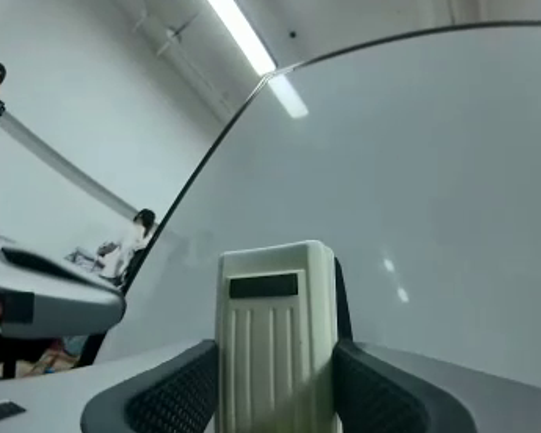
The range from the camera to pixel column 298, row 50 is 2214 millimeters.
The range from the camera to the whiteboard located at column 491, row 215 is 126 millimeters.
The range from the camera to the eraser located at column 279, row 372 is 83 millimeters.
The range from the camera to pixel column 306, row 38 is 2056 millimeters.
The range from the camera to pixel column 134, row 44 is 2220 millimeters.
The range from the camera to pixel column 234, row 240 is 272 millimeters.
